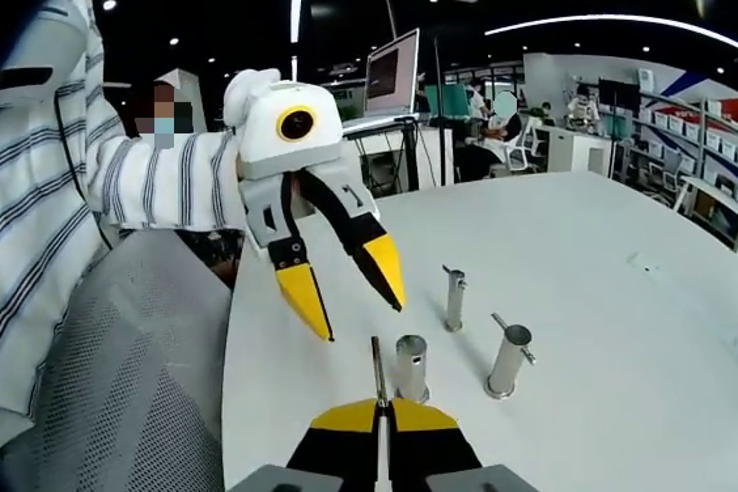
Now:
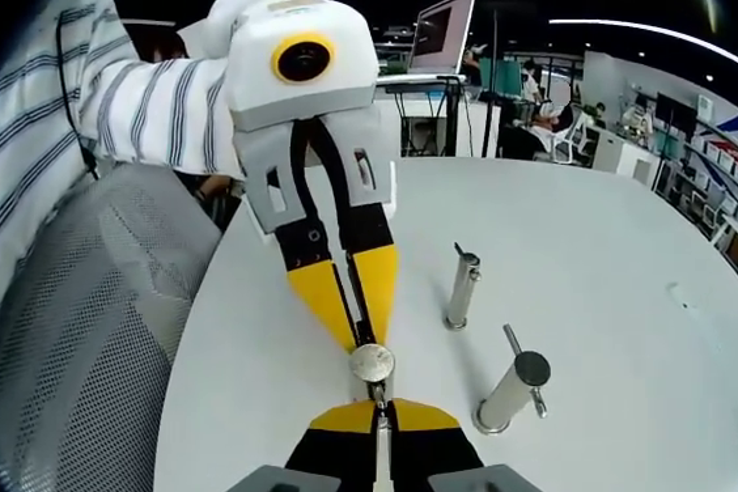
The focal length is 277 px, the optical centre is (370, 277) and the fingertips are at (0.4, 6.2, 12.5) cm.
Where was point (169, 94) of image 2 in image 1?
[174, 166]
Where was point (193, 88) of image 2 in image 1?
[196, 159]
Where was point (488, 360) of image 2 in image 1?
[485, 347]
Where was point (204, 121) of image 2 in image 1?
[211, 184]
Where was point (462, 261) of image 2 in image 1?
[451, 277]
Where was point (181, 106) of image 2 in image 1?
[187, 174]
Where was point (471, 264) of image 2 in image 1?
[458, 278]
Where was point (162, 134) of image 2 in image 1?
[172, 199]
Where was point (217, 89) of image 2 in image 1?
[219, 158]
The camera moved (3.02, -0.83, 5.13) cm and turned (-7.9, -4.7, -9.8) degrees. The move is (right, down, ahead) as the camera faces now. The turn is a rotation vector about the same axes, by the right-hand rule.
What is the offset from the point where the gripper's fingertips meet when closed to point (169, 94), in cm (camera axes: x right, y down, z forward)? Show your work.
Same point in image 1: (174, 166)
Lens distortion: too large to triangulate
Depth: about 14.1 cm
Right of the camera: about -16.3 cm
Down from the camera: about -14.8 cm
Offset = (right, down, depth) - fingertips = (-16.3, -14.8, 14.1) - (0.4, 6.2, 12.5) = (-16.7, -21.0, 1.6) cm
If I closed now, would that point be between the fingertips? no
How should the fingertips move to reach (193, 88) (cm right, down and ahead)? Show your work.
Same point in image 1: (196, 159)
Lens distortion: too large to triangulate
Depth: about 14.3 cm
Right of the camera: about -13.8 cm
Down from the camera: about -14.7 cm
Offset = (right, down, depth) - fingertips = (-13.8, -14.7, 14.3) - (0.4, 6.2, 12.5) = (-14.2, -20.9, 1.8) cm
If I closed now, would that point be between the fingertips? no
